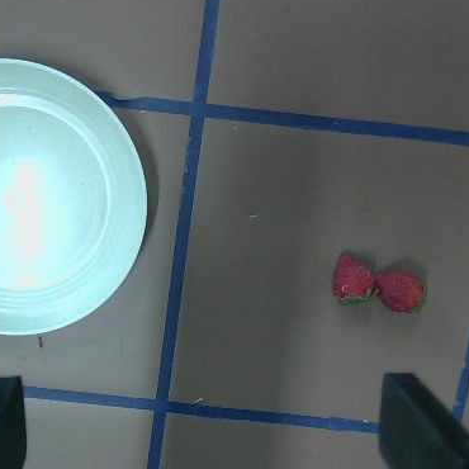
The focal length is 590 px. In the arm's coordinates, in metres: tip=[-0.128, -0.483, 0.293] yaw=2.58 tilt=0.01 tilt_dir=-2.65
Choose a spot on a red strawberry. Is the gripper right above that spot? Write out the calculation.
Red strawberry: at (353, 287)
Spot straight below the gripper: (181, 218)
Error right in the picture ≈ 0.123 m
Error up in the picture ≈ -0.048 m
Picture right, in the arm's axes = (cos(yaw), sin(yaw)) = (cos(2.58), sin(2.58)) = (-0.846, 0.533)
Picture up, in the arm's axes = (-sin(yaw), cos(yaw)) = (-0.533, -0.846)
Move = error right × picture right + error up × picture up = 0.123 × (-0.846, 0.533) + (-0.048) × (-0.533, -0.846) = (-0.078, 0.106) m
Goal = tip + move = (-0.128, -0.483) + (-0.078, 0.106) = (-0.206, -0.377) m
Length of the move = √((-0.078)² + 0.106²) = 0.132 m
Lined up (within 0.02 m)? 0.132 ≥ 0.02, so no
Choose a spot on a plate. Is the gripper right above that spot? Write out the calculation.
Plate: at (9, 181)
Spot straight below the gripper: (181, 218)
Error right in the picture ≈ -0.127 m
Error up in the picture ≈ 0.030 m
Picture right, in the arm's axes = (cos(yaw), sin(yaw)) = (cos(2.58), sin(2.58)) = (-0.846, 0.533)
Picture up, in the arm's axes = (-sin(yaw), cos(yaw)) = (-0.533, -0.846)
Move = error right × picture right + error up × picture up = -0.127 × (-0.846, 0.533) + 0.030 × (-0.533, -0.846) = (0.091, -0.093) m
Goal = tip + move = (-0.128, -0.483) + (0.091, -0.093) = (-0.037, -0.576) m
Length of the move = √(0.091² + (-0.093)²) = 0.130 m
Lined up (within 0.02 m)? 0.130 ≥ 0.02, so no
